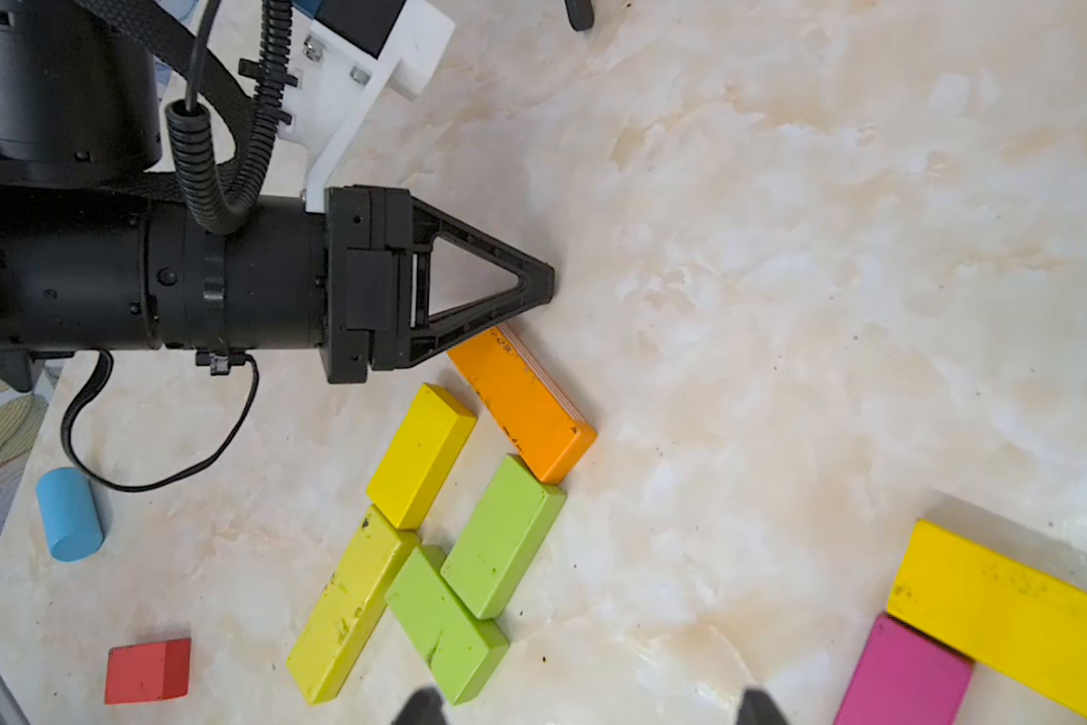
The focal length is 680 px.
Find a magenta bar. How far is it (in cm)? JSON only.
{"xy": [907, 683], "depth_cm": 20.7}
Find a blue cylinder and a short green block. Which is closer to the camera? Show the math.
Blue cylinder: pixel (73, 531), depth: about 45.4 cm
Short green block: pixel (517, 510), depth: about 29.1 cm
Comparison: 29.1 < 45.4
Answer: short green block
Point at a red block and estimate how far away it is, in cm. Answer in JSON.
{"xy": [146, 674], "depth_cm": 39.3}
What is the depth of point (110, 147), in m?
0.200
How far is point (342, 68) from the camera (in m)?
0.260
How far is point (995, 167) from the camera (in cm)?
24.3
